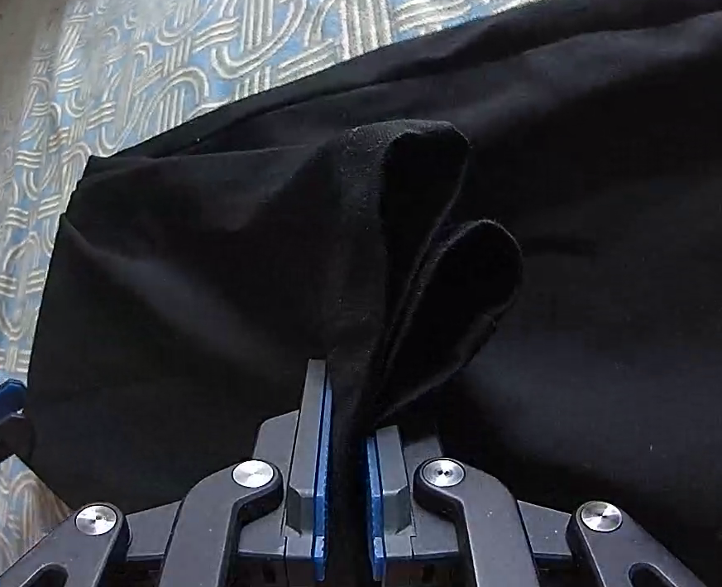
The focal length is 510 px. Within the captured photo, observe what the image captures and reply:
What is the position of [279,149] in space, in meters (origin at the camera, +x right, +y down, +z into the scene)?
(-0.031, -0.054, 0.185)

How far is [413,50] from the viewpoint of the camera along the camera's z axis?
0.16m

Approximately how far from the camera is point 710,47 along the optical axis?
10.4 centimetres

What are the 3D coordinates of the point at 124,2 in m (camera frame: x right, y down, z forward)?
(-0.204, -0.244, 0.352)

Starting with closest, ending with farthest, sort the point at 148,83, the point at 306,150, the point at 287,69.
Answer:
the point at 306,150, the point at 287,69, the point at 148,83

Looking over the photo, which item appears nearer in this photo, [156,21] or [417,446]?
[417,446]

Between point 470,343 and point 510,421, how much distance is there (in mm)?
29

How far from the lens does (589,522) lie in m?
0.07

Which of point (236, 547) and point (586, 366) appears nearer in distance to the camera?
point (236, 547)

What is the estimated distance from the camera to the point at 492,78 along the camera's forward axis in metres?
0.14

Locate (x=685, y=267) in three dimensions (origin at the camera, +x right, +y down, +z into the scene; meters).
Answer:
(0.083, -0.005, 0.112)

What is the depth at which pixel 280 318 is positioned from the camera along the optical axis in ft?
0.58

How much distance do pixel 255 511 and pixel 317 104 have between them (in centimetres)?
14.8

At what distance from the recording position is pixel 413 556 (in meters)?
0.07

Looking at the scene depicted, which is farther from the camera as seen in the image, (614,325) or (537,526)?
(614,325)

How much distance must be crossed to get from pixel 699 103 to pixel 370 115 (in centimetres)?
10.6

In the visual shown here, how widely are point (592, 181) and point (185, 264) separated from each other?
0.16 metres

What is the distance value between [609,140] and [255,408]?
14.1cm

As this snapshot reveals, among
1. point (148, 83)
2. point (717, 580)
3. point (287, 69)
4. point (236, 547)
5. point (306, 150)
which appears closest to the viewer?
point (236, 547)

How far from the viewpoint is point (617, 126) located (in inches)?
4.82

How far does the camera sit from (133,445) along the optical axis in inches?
8.03

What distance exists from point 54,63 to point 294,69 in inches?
13.77

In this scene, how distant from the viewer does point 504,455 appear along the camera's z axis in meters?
0.12
